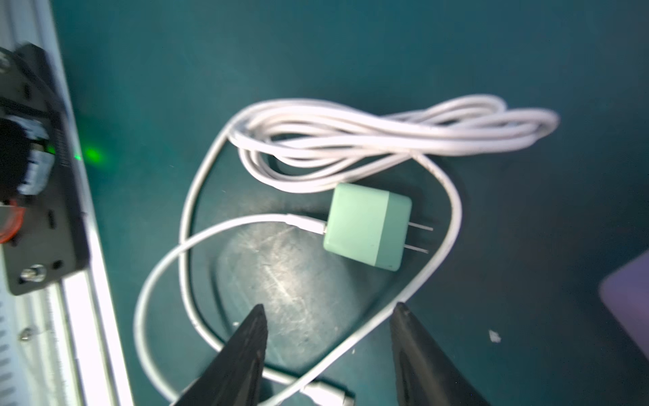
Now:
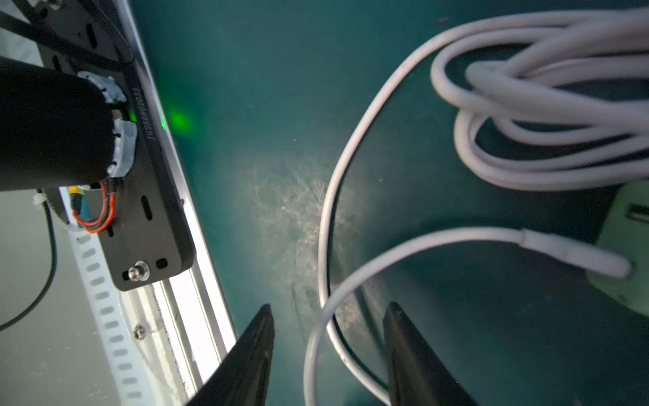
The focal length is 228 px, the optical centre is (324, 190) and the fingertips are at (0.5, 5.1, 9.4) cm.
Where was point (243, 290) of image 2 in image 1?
[126, 280]
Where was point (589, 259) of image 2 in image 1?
[314, 226]
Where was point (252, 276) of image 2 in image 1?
[134, 268]
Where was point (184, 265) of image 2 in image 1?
[78, 265]
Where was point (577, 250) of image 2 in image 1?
[308, 222]
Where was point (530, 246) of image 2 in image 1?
[289, 223]
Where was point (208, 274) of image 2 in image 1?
[99, 274]
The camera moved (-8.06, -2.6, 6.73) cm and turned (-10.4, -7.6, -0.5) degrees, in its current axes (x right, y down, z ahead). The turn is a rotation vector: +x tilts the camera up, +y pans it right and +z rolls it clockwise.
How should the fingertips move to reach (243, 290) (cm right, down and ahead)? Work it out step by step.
Match in image 1: (126, 280)
Lens distortion: small
With the camera's turn undone = (126, 280) rotated by (10.4, 7.6, 0.5) degrees = (181, 228)
Disparity in x = 181 - 243 = -62 px
Pixels from centre = 181 - 324 = -143 px
Depth = (focal length * move right - pixels from centre * move ahead) / disparity = (228 * (-8.06) - (-143) * 6.73) / (-62) = (-1837.68 - (-962.39)) / (-62) = -875.29 / (-62) = 14.1 cm
Right of the camera: about -5.1 cm
Down from the camera: about 5.9 cm
From the fingertips = (right, down, depth) - fingertips = (-5.1, 5.9, 14.1) - (0.5, 5.1, 9.4) = (-5.6, 0.8, 4.7) cm
Between the fingers? no
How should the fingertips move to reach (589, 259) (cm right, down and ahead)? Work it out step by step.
Match in image 1: (314, 226)
Lens distortion: small
With the camera's turn undone = (314, 226) rotated by (10.4, 7.6, 0.5) degrees = (344, 184)
Disparity in x = 344 - 589 = -245 px
Pixels from centre = 344 - 324 = 20 px
Depth = (focal length * move right - pixels from centre * move ahead) / disparity = (228 * (-8.06) - 20 * 6.73) / (-245) = (-1837.68 - 134.6) / (-245) = -1972.28 / (-245) = 8.1 cm
Right of the camera = (x - centre x) * depth / focal length = (589 - 324) * 8.1 / 228 = 9.4 cm
Down from the camera = (y - centre y) * depth / focal length = (259 - 190) * 8.1 / 228 = 2.5 cm
From the fingertips = (right, down, depth) - fingertips = (9.4, 2.5, 8.1) - (0.5, 5.1, 9.4) = (8.9, -2.6, -1.3) cm
Between the fingers? no
